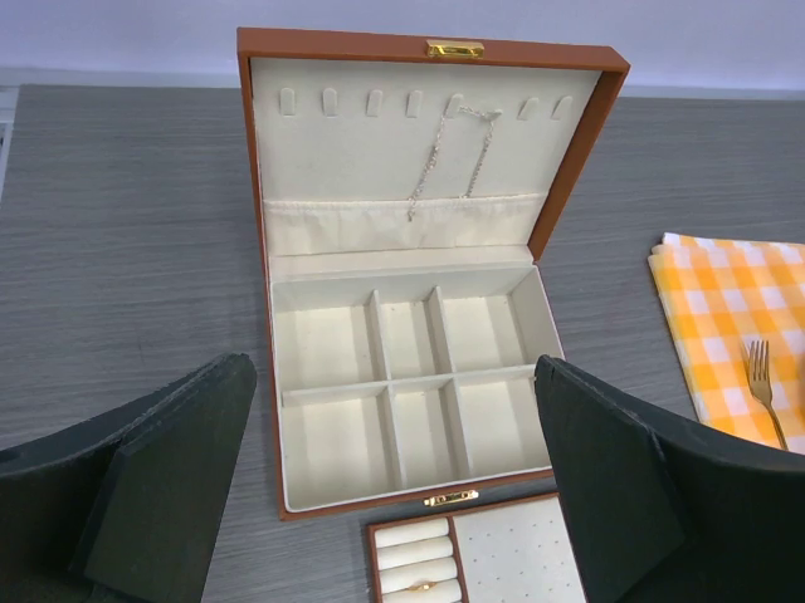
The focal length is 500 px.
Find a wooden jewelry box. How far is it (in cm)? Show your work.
Position in the image: (418, 162)
Opposite edges: (431, 41), (472, 490)
Span in the image = sqrt((472 - 431)**2 + (490 - 41)**2) = 451 px
Actual span ~ 28.2 cm
Distance from the camera = focal length * actual span / span in the image = 500 * 28.2 / 451 = 31.3 cm
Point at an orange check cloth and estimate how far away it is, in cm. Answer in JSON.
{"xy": [731, 294], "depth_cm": 52.3}
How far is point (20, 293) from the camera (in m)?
0.391
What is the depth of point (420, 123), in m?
0.318
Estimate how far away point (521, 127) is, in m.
0.336
